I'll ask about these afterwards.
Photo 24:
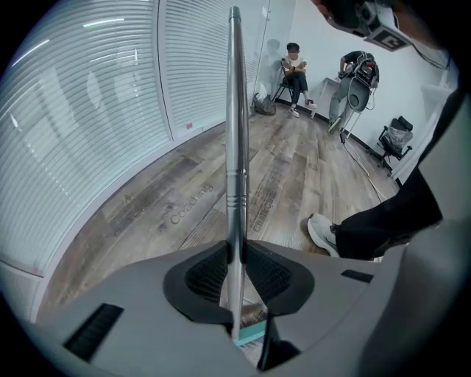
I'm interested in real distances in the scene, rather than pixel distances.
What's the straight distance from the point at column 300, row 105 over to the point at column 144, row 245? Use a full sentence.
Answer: The 3D distance between the point at column 300, row 105 and the point at column 144, row 245 comes to 269.5 centimetres.
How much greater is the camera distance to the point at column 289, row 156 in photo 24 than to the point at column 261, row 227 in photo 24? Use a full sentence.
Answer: The depth of the point at column 289, row 156 in photo 24 minus the depth of the point at column 261, row 227 in photo 24 comes out to 25.8 centimetres.
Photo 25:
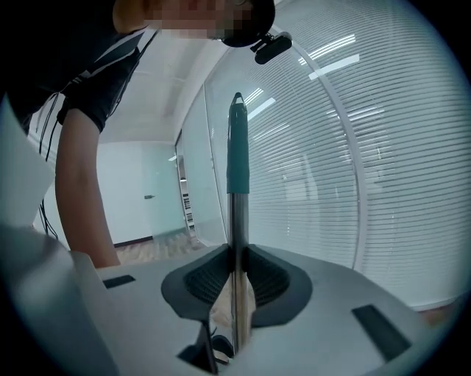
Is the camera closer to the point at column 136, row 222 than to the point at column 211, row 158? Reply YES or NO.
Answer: NO
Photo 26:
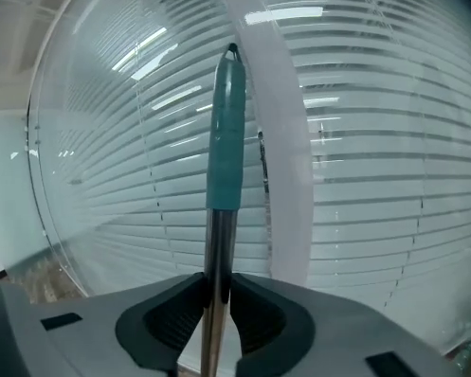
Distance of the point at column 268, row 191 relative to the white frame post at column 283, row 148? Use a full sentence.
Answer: The distance of the white frame post at column 283, row 148 from the point at column 268, row 191 is about 4.2 centimetres.
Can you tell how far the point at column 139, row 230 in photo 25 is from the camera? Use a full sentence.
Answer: The camera sees the point at column 139, row 230 in photo 25 at a depth of 181.9 centimetres.
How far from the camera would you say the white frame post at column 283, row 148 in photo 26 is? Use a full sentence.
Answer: From where the picture was taken, the white frame post at column 283, row 148 in photo 26 is about 12.5 centimetres away.
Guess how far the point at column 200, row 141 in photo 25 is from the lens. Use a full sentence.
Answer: From where the picture was taken, the point at column 200, row 141 in photo 25 is about 118.4 centimetres away.
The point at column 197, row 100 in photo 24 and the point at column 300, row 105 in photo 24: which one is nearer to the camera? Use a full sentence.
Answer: Checking the point at column 197, row 100 in photo 24 against the point at column 300, row 105 in photo 24, the one with less depth is the point at column 197, row 100 in photo 24.
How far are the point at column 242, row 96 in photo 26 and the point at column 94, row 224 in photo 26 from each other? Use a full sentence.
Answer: Taking depth into account, the point at column 242, row 96 in photo 26 and the point at column 94, row 224 in photo 26 are 40.8 centimetres apart.
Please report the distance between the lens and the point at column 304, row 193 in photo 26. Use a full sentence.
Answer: The distance between the camera and the point at column 304, row 193 in photo 26 comes out to 12.7 centimetres.
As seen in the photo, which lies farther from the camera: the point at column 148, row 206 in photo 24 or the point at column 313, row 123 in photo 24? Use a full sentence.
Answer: Of the point at column 148, row 206 in photo 24 and the point at column 313, row 123 in photo 24, the more distant from the viewpoint is the point at column 313, row 123 in photo 24.
